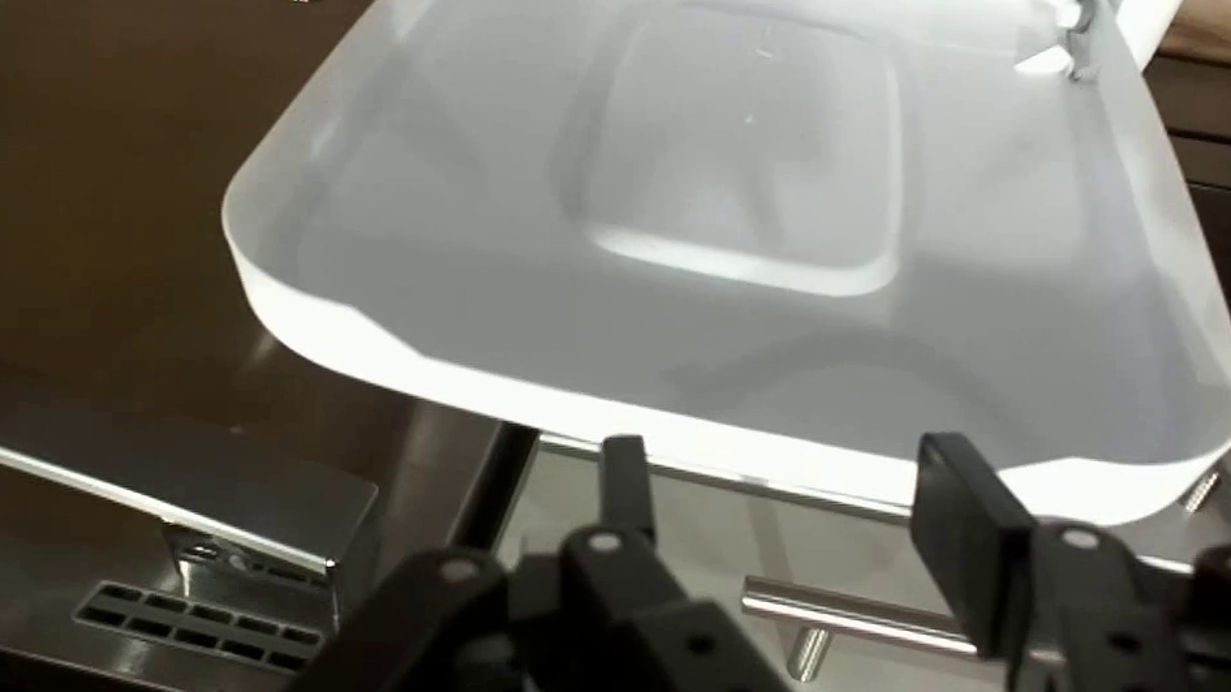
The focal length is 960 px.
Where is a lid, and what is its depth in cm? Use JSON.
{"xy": [719, 194], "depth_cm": 30.6}
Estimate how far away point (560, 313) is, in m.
0.257
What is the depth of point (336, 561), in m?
0.287
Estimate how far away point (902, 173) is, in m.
0.325
